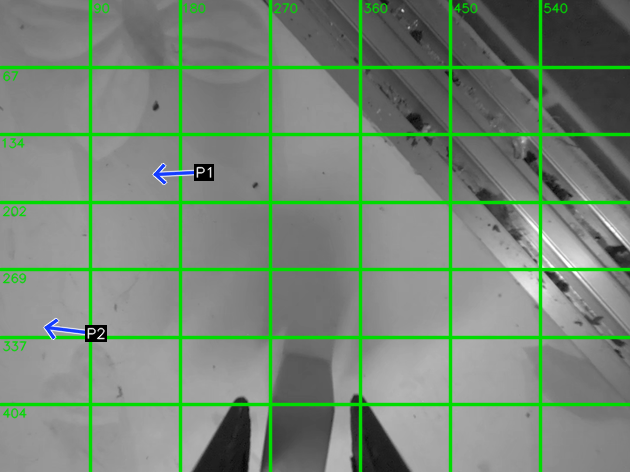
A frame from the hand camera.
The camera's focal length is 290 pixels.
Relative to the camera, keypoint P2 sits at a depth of twelve centimetres.
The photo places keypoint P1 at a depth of eleven centimetres.
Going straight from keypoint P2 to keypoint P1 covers eight centimetres.
